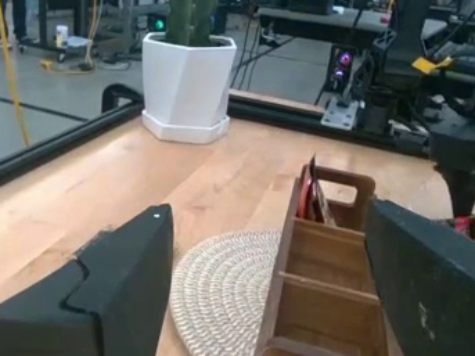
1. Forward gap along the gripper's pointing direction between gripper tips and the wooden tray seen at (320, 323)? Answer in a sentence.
Counting only the direction the gripper points, the wooden tray is ahead of the jaw tips by 14.1 cm.
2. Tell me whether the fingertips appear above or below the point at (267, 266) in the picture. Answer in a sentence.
In the picture, the fingertips are above the point at (267, 266).
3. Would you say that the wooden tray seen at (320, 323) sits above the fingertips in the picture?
No.
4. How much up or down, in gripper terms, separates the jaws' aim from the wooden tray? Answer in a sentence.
In the gripper frame, the wooden tray's up/down displacement from the approach line is 16.5 cm down.
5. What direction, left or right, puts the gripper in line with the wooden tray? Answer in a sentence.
Compared with the jaws, the wooden tray is off to the right.
